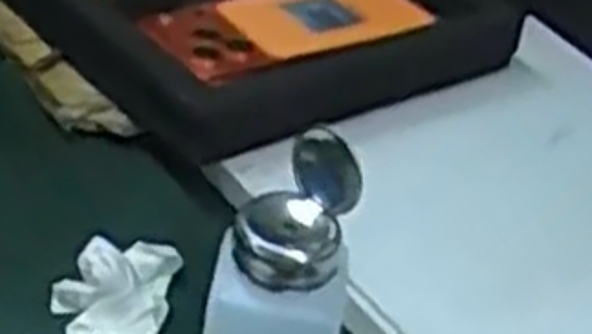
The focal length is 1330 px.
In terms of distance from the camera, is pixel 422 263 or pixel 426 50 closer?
pixel 422 263

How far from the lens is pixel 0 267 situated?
1.965 feet

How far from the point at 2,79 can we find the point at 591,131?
316mm

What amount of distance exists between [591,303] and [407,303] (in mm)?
86

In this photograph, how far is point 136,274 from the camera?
591mm

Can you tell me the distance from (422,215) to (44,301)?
0.603 ft

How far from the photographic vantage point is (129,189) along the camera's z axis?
2.119ft

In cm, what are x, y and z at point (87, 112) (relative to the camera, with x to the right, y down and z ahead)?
(-11.2, -2.9, 70.9)

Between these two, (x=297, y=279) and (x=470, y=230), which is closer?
(x=297, y=279)

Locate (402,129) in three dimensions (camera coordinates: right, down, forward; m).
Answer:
(0.055, -0.020, 0.704)

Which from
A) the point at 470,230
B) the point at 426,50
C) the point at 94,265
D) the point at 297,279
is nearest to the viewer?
the point at 297,279

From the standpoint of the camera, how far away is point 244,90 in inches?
26.06

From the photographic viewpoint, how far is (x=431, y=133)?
0.708m

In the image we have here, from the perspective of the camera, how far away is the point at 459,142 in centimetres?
70.6

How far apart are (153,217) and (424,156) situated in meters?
0.147

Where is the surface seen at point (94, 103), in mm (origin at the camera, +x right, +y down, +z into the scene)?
(-109, -34, 714)

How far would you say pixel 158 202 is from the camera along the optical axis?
637 millimetres

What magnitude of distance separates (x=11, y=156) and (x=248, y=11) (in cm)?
18.0

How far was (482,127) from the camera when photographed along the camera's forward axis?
2.361 ft

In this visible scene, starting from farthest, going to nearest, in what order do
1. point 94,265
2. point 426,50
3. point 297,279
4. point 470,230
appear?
1. point 426,50
2. point 470,230
3. point 94,265
4. point 297,279

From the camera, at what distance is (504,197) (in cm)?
67.5

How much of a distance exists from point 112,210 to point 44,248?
0.133 feet

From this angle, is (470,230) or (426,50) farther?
(426,50)
